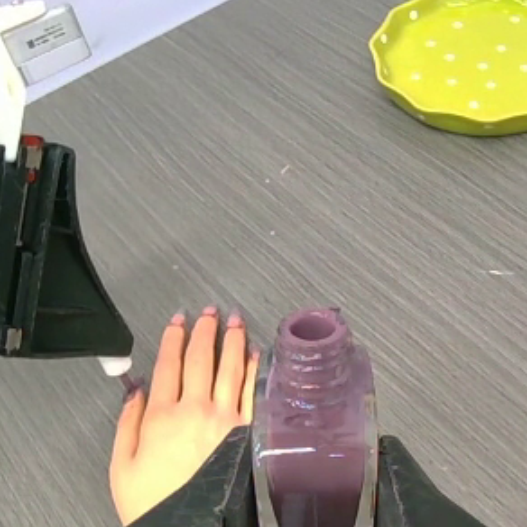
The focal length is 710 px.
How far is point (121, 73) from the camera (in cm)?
64.3
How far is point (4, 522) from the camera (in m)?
0.41
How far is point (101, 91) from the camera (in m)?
0.63
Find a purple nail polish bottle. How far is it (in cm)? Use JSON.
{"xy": [314, 417], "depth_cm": 11.3}
